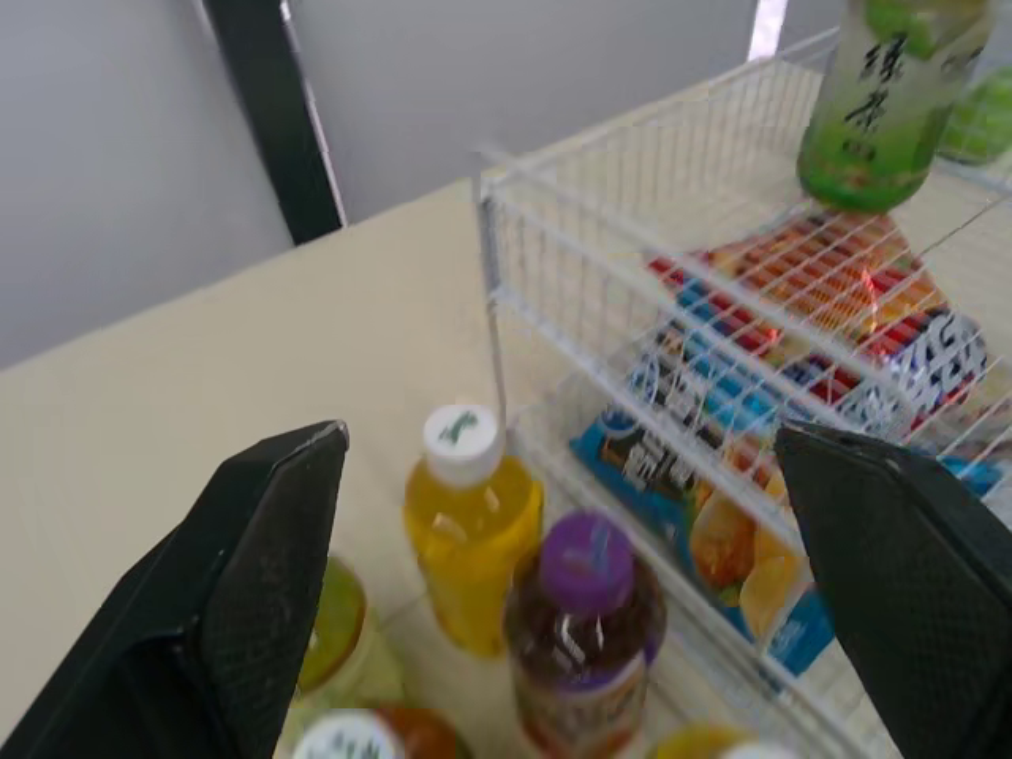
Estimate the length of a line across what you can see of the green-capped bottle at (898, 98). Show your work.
Actual span ≈ 5.3 cm
Edges: (827, 75), (947, 115)
Apparent span = √((947 − 827)² + (115 − 75)²) = 126 px
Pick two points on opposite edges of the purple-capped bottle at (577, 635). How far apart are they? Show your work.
Actual span ≈ 5.6 cm
Edges: (505, 635), (661, 635)
Apparent span = 661 − 505 = 156 px
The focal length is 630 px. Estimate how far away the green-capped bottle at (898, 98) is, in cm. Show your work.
Depth = focal length × actual span ÷ apparent span = 630 × 5.3 ÷ 126 = 26.5 cm
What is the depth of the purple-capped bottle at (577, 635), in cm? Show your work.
Depth = focal length × actual span ÷ apparent span = 630 × 5.6 ÷ 156 = 22.6 cm
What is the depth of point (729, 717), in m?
0.29
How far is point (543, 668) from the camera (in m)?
0.22
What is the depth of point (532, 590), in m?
0.23
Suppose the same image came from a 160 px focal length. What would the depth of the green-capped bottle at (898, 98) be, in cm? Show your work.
Depth = focal length × actual span ÷ apparent span = 160 × 5.3 ÷ 126 = 6.7 cm
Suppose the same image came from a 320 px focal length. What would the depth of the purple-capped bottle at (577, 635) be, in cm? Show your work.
Depth = focal length × actual span ÷ apparent span = 320 × 5.6 ÷ 156 = 11.5 cm
